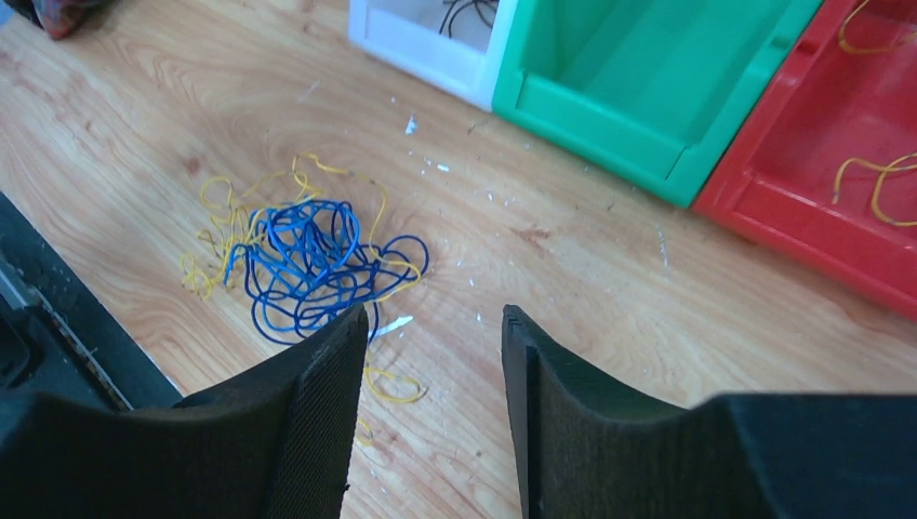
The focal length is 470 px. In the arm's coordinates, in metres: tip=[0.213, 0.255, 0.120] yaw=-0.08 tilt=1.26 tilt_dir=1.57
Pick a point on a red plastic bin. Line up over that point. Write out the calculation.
Red plastic bin: at (832, 116)
Where the gripper would land: (488, 368)
Error right in the picture ≈ 0.192 m
Error up in the picture ≈ 0.127 m
Picture right, in the arm's axes = (cos(yaw), sin(yaw)) = (cos(-0.08), sin(-0.08)) = (0.997, -0.080)
Picture up, in the arm's axes = (-sin(yaw), cos(yaw)) = (0.080, 0.997)
Move = error right * picture right + error up * picture up = 0.192 * (0.997, -0.080) + 0.127 * (0.080, 0.997) = (0.202, 0.111) m
Goal = tip + move = (0.213, 0.255) + (0.202, 0.111) = (0.415, 0.366) m
Distance to move = sqrt(0.202^2 + 0.111^2) = 0.230 m
Lined up before the move (within 0.02 m)? 0.230 >= 0.02, so no
